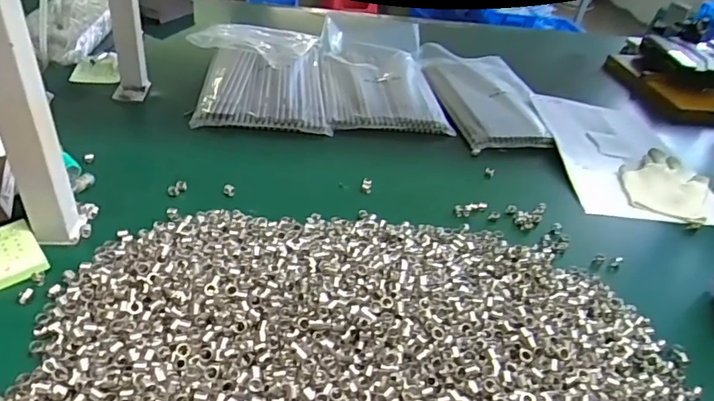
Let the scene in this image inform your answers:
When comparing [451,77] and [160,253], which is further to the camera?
[451,77]

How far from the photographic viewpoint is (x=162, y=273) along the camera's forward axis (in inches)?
16.64

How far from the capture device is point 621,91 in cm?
102.1

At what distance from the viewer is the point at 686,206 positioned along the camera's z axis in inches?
25.09

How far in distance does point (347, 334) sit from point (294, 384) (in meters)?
0.057

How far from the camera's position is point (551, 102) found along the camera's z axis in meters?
0.844

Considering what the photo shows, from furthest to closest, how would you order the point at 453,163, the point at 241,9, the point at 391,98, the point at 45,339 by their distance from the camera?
1. the point at 241,9
2. the point at 391,98
3. the point at 453,163
4. the point at 45,339

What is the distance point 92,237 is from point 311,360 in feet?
0.848

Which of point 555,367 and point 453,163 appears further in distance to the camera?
point 453,163

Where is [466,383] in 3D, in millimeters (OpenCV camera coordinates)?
(82, 137, 374)

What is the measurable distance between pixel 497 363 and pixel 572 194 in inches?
14.04

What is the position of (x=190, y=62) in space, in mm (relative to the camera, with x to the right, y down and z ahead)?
(-277, -230, 835)

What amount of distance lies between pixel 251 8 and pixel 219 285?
2.850 feet

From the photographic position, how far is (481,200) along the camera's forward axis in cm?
60.4

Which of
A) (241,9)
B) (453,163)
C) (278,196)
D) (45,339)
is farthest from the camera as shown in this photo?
(241,9)

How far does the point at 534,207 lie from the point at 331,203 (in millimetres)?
246

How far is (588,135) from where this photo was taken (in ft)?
2.538

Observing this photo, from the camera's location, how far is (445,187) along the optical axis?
627 millimetres

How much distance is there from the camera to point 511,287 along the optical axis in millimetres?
473

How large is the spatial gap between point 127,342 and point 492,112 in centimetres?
60.3

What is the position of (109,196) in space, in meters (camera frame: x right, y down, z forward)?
(-0.260, -0.005, 0.528)

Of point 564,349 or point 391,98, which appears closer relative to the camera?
point 564,349

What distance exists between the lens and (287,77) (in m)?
0.787
